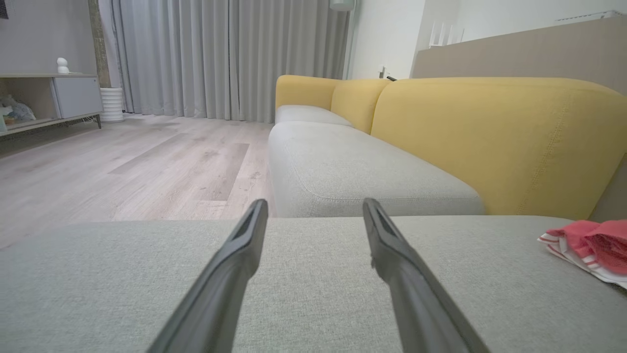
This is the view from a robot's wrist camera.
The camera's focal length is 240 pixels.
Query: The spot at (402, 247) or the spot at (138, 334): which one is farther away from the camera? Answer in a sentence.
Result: The spot at (138, 334), it's more distant.
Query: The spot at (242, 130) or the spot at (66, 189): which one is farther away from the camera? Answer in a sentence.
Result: The spot at (242, 130), it's more distant.
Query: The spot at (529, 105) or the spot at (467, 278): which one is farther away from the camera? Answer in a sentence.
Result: The spot at (529, 105), it's more distant.
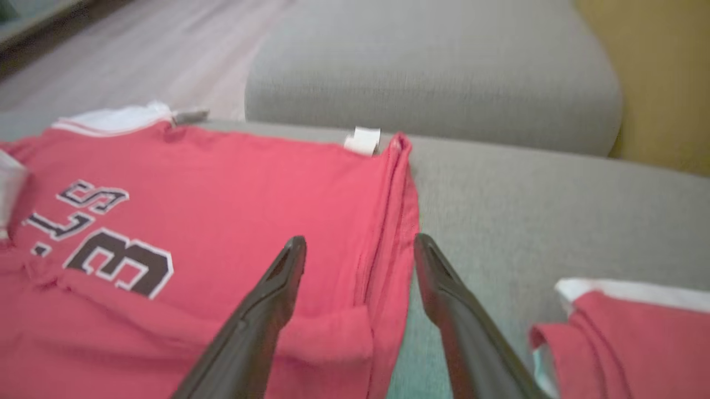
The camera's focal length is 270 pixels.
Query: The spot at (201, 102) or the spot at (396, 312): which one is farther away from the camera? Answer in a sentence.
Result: The spot at (201, 102), it's more distant.
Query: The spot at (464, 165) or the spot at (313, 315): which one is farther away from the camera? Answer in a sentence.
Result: The spot at (464, 165), it's more distant.
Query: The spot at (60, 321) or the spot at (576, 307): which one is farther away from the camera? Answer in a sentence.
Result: The spot at (60, 321), it's more distant.
